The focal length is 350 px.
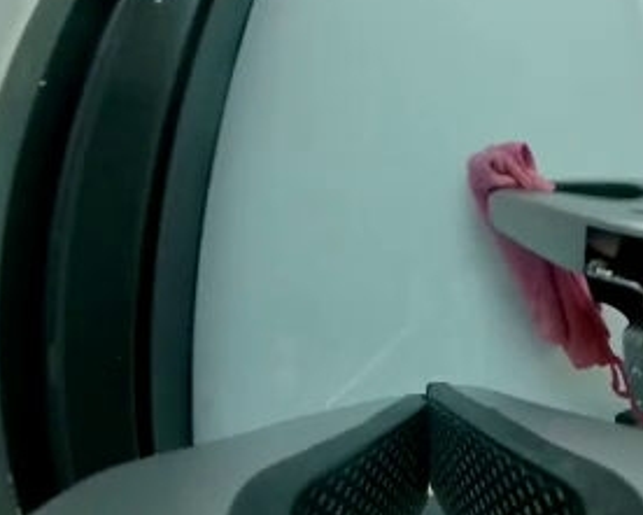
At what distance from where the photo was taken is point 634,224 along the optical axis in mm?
99

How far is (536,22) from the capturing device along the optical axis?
227mm

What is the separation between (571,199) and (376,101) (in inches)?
5.79

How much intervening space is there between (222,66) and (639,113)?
355 mm

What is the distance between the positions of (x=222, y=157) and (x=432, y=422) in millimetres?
196

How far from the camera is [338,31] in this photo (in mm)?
230

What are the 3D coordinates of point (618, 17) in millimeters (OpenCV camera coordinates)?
(291, -250, 225)

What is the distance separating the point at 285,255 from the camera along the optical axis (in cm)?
22.3

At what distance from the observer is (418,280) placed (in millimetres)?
220

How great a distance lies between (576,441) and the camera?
6.2 cm

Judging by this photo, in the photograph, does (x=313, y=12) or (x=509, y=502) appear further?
(x=313, y=12)

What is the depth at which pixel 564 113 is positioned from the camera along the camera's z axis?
222 millimetres

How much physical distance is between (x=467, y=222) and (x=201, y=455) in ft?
0.661

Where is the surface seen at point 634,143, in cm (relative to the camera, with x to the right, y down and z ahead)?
(27.2, -10.0, 21.9)

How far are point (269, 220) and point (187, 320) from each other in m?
0.077

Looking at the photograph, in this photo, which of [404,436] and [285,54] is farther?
[285,54]

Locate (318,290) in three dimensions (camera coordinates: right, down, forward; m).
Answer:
(-0.002, 0.020, 0.221)

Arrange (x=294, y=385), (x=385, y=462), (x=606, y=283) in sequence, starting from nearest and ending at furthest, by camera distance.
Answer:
(x=385, y=462) < (x=606, y=283) < (x=294, y=385)

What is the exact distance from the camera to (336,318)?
0.221 m

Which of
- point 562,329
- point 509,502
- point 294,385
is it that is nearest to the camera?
point 509,502

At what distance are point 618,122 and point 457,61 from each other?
0.161 m

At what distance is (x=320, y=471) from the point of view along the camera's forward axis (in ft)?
0.233
